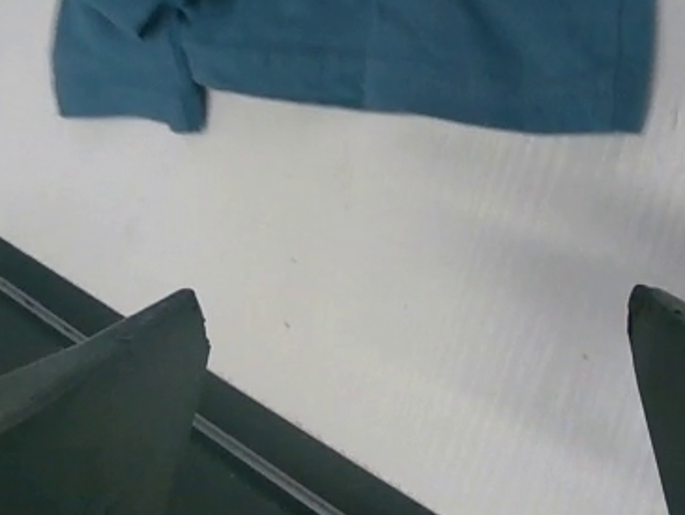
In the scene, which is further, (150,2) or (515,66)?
(150,2)

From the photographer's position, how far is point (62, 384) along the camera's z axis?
101 millimetres

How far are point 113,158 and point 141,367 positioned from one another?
301mm

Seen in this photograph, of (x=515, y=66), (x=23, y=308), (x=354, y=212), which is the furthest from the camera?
(x=23, y=308)

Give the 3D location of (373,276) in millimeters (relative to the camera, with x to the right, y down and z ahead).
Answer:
(13, 7, 298)

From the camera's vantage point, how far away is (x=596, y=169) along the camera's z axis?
0.235 metres

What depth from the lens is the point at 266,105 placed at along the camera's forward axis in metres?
0.327

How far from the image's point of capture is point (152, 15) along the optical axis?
1.121 feet

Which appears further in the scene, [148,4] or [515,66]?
[148,4]

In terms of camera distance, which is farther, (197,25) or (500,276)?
(197,25)

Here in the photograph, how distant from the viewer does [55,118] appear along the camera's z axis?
431 millimetres

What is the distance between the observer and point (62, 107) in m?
0.405

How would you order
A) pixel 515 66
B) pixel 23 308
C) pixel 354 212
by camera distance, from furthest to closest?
pixel 23 308, pixel 354 212, pixel 515 66

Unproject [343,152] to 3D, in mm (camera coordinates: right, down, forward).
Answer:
(1, -43, 303)

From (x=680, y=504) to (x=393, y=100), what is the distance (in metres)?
0.183

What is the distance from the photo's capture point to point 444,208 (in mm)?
274

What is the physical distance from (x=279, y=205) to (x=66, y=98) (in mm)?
154

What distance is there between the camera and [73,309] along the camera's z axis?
433 mm

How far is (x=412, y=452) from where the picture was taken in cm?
29.2

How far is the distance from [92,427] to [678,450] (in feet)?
0.301

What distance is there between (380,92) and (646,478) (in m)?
0.163

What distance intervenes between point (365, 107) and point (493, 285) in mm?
86

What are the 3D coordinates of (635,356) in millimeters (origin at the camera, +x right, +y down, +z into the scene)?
(59, 20, 144)
